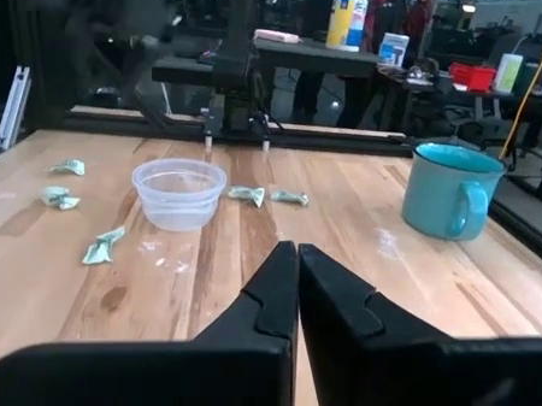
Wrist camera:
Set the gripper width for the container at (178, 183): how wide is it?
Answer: Approx. 8.9 centimetres
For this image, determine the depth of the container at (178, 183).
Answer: Approx. 50.6 centimetres
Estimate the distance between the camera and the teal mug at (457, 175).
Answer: Approx. 44.8 centimetres
